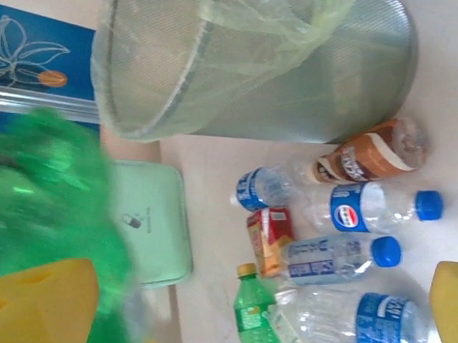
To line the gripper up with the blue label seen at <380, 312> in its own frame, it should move 4.6 in right and 9.7 in down.
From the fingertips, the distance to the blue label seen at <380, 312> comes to 13.1 in.
